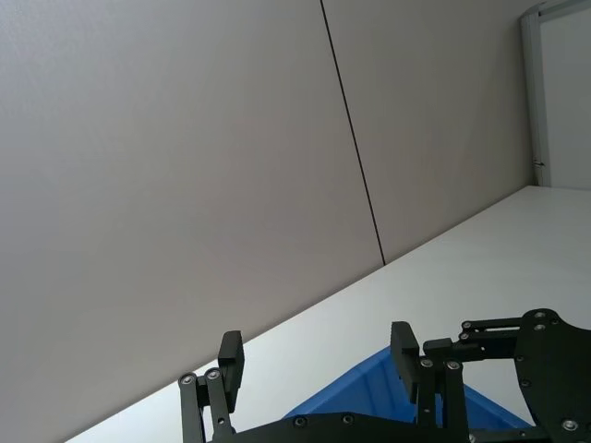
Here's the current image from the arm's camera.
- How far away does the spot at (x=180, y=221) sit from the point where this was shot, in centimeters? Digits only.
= 50.6
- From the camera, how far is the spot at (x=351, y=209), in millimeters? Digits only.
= 635
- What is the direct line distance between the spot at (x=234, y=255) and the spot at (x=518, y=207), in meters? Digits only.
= 0.586
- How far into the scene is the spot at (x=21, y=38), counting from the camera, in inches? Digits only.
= 15.8
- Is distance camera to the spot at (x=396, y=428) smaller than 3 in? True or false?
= false
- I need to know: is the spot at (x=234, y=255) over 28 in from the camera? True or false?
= false
